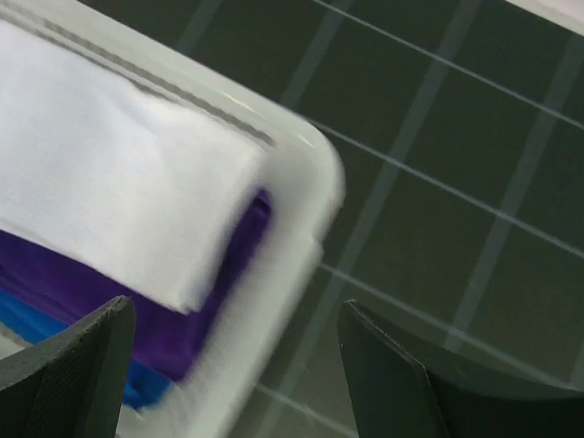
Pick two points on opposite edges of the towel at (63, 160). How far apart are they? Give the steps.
Real span: about 12.5 cm
Edges: (27, 240), (105, 69)
Span in pixels = sqrt((105 - 27)^2 + (240 - 69)^2) = 188 px
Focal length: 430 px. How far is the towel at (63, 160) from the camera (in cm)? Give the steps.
Distance from the camera = focal length * real span / span in pixels = 430 * 12.5 / 188 = 28.6 cm
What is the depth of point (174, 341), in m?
0.277
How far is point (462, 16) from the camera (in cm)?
38.2
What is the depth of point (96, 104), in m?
0.277
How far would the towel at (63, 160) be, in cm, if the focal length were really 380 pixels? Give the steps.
Distance from the camera = focal length * real span / span in pixels = 380 * 12.5 / 188 = 25.3 cm
